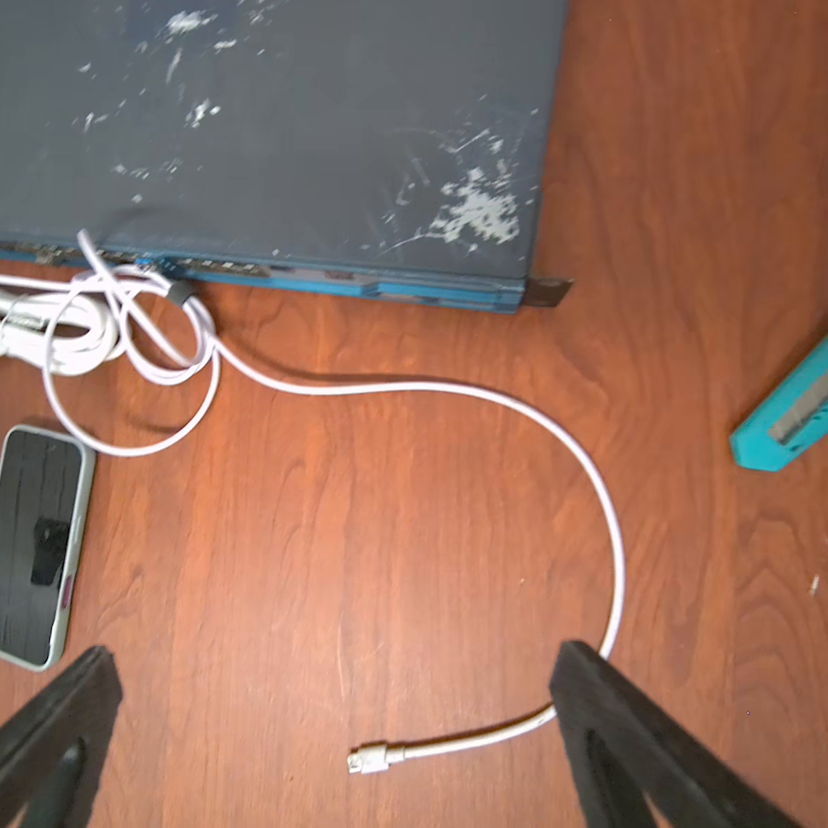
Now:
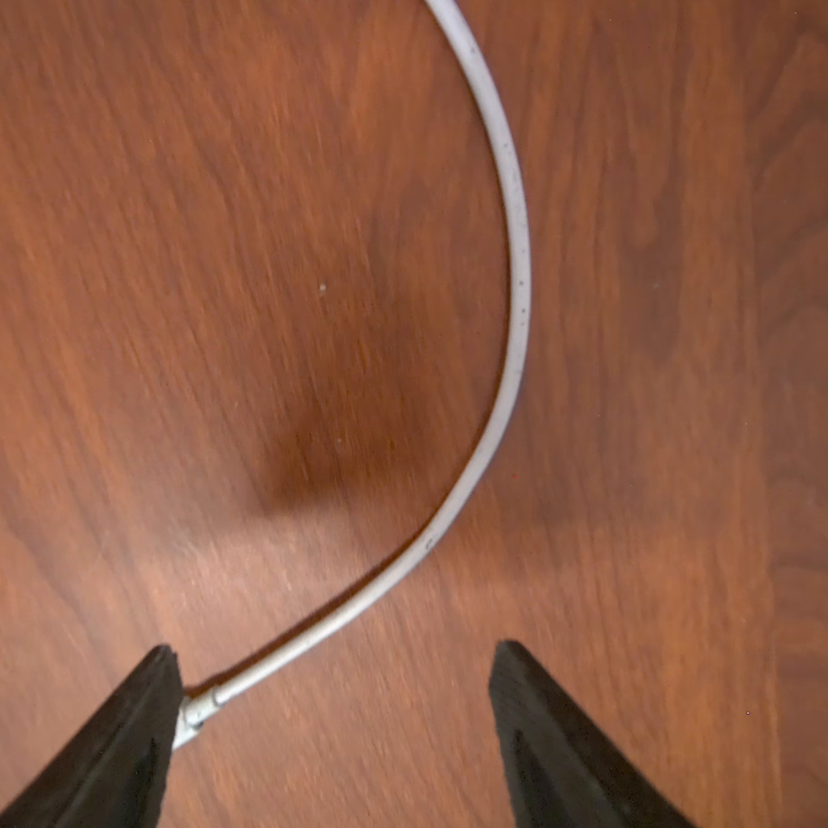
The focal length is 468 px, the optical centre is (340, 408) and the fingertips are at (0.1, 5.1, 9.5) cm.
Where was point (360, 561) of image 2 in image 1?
[501, 714]
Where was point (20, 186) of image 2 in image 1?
[409, 488]
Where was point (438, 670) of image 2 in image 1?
[524, 797]
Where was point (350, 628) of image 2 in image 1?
[484, 749]
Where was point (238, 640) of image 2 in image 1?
[424, 728]
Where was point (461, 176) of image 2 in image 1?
[597, 561]
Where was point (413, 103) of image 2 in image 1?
[583, 526]
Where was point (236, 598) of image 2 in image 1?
[431, 704]
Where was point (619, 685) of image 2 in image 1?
out of view
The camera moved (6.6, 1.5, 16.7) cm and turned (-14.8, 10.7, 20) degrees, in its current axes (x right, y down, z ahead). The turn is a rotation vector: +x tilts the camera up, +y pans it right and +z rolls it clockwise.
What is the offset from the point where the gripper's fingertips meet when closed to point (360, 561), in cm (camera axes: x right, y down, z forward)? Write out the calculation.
In image 1: (501, 714)
Lens distortion: small, but non-square pixels can throw off triangulation
Depth: about 12.8 cm
Right of the camera: about 0.6 cm
Down from the camera: about 3.9 cm
Offset = (right, down, depth) - fingertips = (0.6, 3.9, 12.8) - (0.1, 5.1, 9.5) = (0.5, -1.2, 3.3) cm
Would closing now pinch that exact spot? no
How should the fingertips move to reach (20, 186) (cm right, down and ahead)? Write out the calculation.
In image 1: (409, 488)
Lens distortion: small
With the camera's turn undone = (409, 488) rotated by (14.8, -10.7, -20) degrees = (324, 355)
Parallax in x = 324 - 20 = 304 px
Pixels from centre = 324 - 340 = -16 px
Depth = (focal length * move right - pixels from centre * move ahead) / parallax = (468 * 6.6 - (-16) * 16.7) / 304 = (3088.8 - (-267.2)) / 304 = 3356 / 304 = 11.0 cm
Right of the camera: about -7.5 cm
Down from the camera: about -4.9 cm
Offset = (right, down, depth) - fingertips = (-7.5, -4.9, 11.0) - (0.1, 5.1, 9.5) = (-7.6, -10.0, 1.5) cm
Would closing now pinch that exact spot? no
